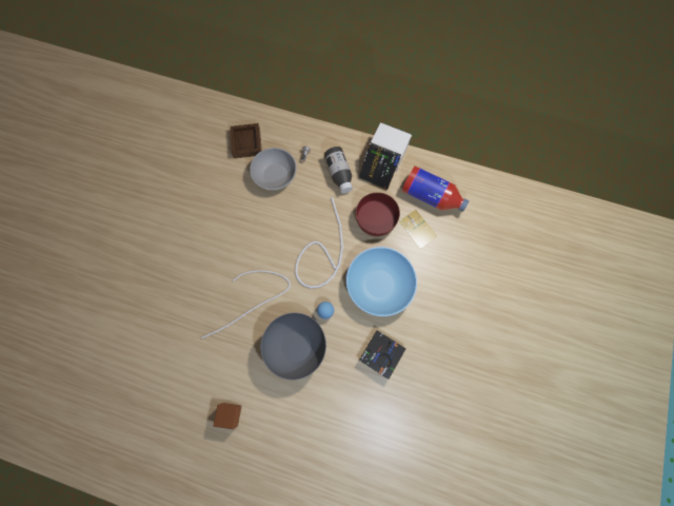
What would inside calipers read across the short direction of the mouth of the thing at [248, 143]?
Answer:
5.7 centimeters
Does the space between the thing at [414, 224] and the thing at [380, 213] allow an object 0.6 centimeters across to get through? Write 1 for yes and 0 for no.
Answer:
1
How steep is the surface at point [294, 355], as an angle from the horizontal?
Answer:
1°
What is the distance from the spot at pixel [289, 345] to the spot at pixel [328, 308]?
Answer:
12.3 centimeters
